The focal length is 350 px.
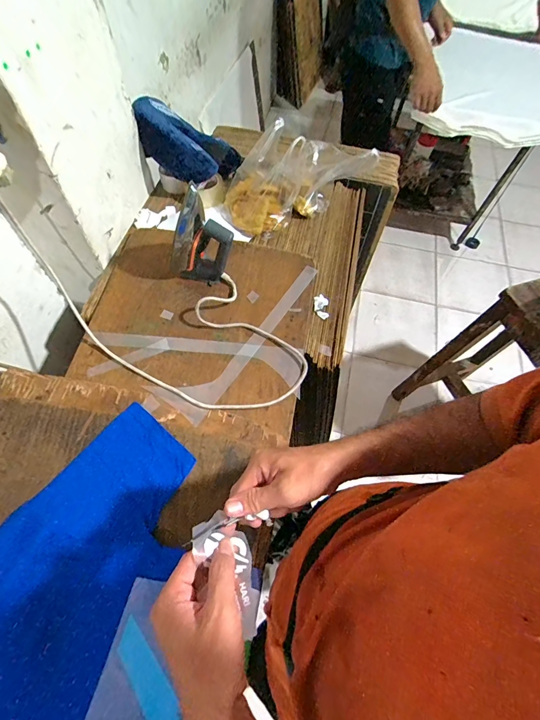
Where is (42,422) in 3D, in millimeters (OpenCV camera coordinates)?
(-414, 114, 638)

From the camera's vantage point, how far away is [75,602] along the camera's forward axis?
1.686ft

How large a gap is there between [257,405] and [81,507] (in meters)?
0.332

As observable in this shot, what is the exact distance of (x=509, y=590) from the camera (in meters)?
0.197

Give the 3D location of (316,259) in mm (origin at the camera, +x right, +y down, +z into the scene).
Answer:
(112, -242, 848)

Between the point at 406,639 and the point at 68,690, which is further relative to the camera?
the point at 68,690

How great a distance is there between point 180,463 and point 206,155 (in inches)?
28.14

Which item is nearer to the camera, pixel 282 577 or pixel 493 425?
pixel 493 425

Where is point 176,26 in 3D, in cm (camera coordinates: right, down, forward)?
(-31.7, -113.4, 119.4)

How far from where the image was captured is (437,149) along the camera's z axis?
2058 mm

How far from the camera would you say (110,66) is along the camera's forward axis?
2.261 ft

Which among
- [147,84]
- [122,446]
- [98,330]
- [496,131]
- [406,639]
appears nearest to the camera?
[406,639]

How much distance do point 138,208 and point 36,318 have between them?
380 mm

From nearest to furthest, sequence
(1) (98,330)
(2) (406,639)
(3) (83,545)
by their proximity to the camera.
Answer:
(2) (406,639)
(3) (83,545)
(1) (98,330)

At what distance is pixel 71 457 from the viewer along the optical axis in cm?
60.7

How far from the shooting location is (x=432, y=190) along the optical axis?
1.937m

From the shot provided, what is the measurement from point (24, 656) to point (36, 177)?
748mm

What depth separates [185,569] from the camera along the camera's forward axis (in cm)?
31.8

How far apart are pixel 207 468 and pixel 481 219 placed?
220.6 cm

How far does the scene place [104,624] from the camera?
503 mm

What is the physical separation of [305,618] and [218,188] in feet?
3.077

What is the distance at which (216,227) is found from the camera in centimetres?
66.8

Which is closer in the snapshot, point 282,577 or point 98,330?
point 282,577
